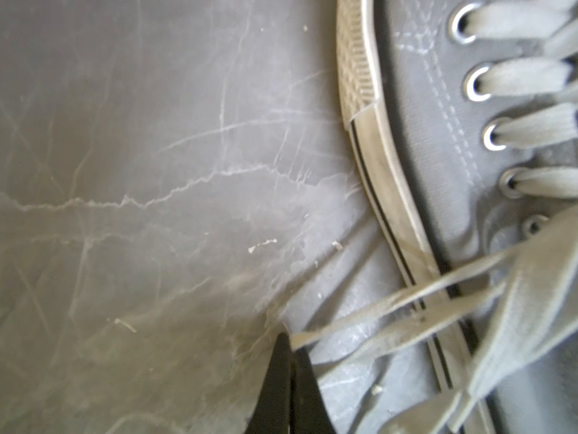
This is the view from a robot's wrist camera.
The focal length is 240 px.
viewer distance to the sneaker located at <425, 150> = 82 millimetres
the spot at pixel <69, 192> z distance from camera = 90 millimetres
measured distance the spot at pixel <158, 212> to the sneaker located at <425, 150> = 99 millimetres
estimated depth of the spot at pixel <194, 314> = 97 millimetres
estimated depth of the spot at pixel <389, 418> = 107 millimetres
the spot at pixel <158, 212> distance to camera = 93 millimetres
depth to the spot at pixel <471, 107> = 80 millimetres
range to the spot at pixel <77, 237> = 91 millimetres
